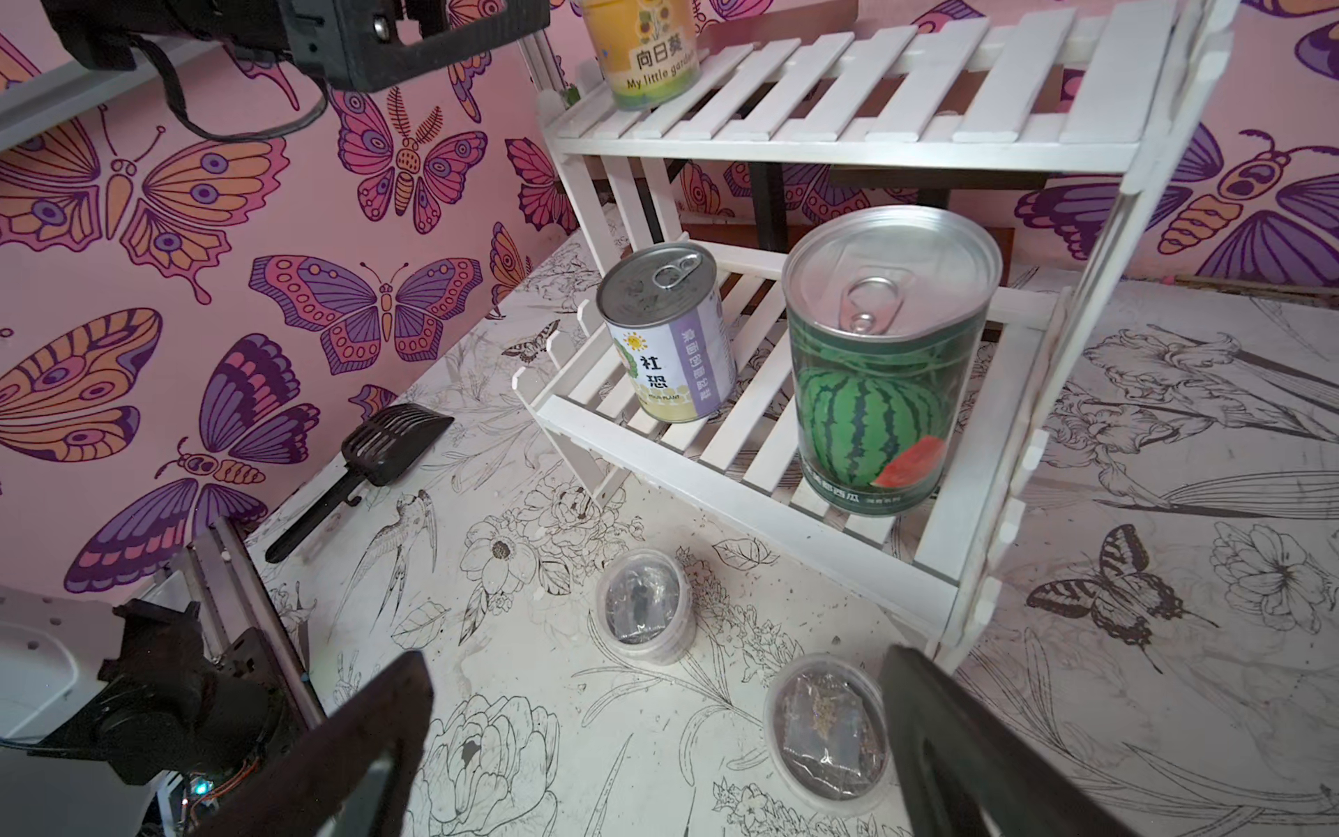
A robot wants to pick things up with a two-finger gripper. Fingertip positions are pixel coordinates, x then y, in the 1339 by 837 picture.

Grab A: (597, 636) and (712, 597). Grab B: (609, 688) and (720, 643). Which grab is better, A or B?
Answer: A

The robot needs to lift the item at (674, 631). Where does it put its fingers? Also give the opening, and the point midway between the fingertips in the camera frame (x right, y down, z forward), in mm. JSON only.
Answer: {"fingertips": [[608, 663], [696, 568]], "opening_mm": 89, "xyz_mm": [-3, 141, 349]}

